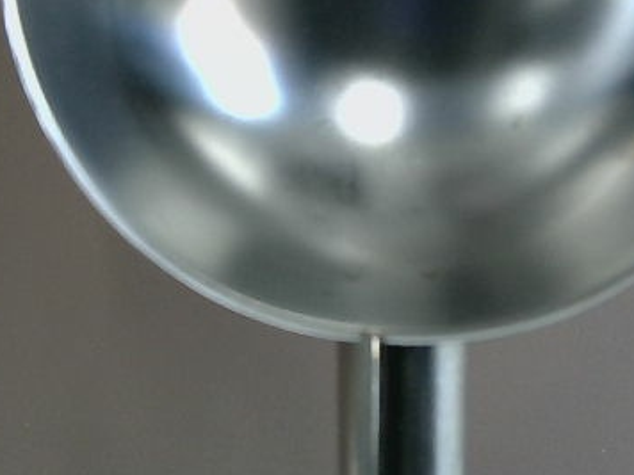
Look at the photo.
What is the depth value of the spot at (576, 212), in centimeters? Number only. 13.7
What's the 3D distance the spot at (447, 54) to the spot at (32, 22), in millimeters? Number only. 70
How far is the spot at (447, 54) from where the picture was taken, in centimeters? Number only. 14.5
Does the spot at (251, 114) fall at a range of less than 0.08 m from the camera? No
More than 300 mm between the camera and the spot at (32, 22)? No
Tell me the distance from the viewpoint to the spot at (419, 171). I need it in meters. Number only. 0.141
